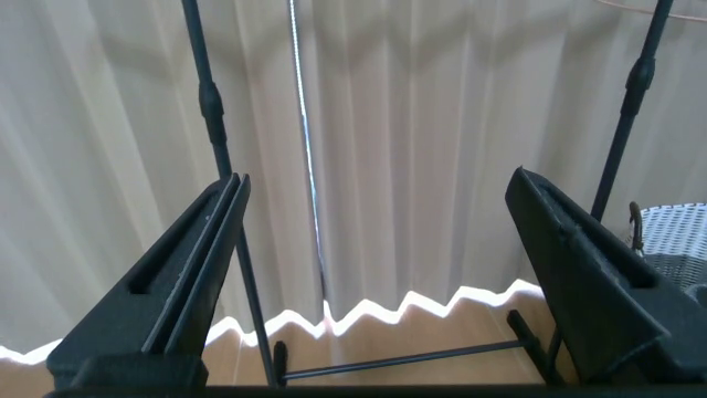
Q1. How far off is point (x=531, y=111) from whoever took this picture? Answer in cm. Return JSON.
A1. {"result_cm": 88.8}

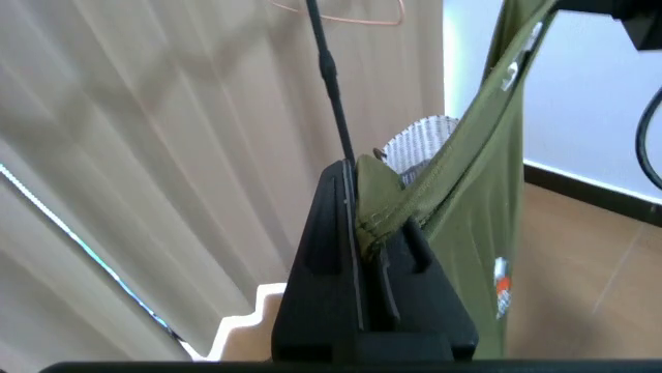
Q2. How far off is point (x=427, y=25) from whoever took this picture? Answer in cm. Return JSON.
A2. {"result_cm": 123.0}

